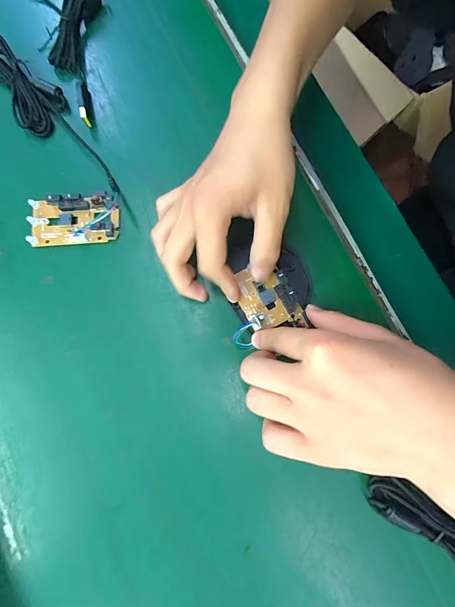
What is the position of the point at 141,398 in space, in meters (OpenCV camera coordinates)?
(-0.080, 0.089, 0.292)

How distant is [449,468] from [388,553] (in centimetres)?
13.6

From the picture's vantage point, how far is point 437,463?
159 mm

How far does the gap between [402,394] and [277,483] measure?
0.148 m

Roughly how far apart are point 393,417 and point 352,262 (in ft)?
0.509

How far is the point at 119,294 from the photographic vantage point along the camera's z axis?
0.974ft

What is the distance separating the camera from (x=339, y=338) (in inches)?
7.14

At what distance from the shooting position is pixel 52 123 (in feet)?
1.002

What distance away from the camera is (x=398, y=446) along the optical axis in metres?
0.166

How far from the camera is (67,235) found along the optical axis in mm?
285

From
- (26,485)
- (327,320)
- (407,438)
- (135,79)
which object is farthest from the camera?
(135,79)

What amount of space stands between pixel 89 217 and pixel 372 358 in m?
0.262

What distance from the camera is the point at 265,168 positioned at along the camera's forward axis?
212 mm

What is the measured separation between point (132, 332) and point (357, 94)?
0.389 meters

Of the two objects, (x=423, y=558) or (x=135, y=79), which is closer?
(x=423, y=558)

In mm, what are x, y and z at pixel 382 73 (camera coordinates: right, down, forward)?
(206, -305, 415)

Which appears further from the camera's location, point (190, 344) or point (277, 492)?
point (190, 344)

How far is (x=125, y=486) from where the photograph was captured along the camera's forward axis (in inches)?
10.18

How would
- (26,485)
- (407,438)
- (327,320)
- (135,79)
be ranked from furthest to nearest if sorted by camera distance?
1. (135,79)
2. (26,485)
3. (327,320)
4. (407,438)

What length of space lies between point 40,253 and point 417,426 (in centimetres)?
31.6

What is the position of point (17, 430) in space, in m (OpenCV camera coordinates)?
(-0.177, 0.107, 0.264)

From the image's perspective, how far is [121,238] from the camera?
28.9 cm

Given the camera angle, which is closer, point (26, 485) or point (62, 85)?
point (26, 485)
